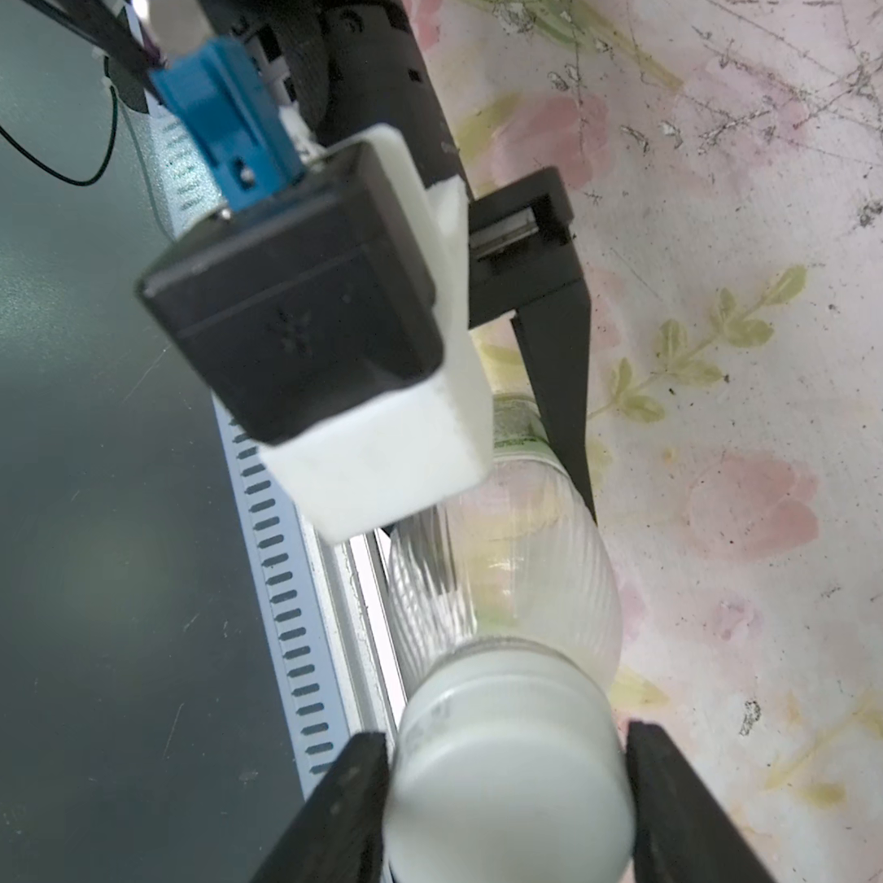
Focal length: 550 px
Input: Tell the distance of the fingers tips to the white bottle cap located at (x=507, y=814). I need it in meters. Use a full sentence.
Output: The gap between the jaw tips and the white bottle cap located at (x=507, y=814) is about 0.015 m.
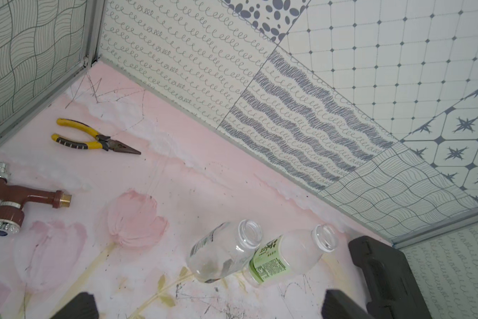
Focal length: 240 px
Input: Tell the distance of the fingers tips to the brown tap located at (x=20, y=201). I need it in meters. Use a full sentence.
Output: The gap between the jaw tips and the brown tap located at (x=20, y=201) is about 0.376 m.
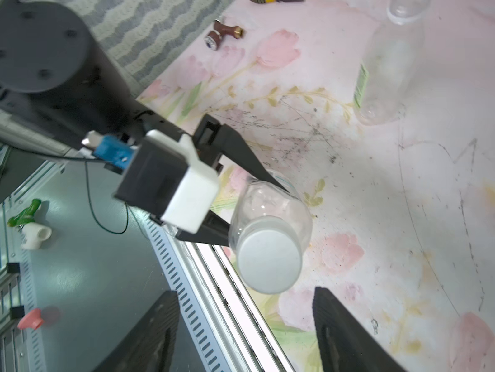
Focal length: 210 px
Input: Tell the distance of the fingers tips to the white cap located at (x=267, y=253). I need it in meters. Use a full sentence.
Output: The gap between the jaw tips and the white cap located at (x=267, y=253) is about 0.030 m.
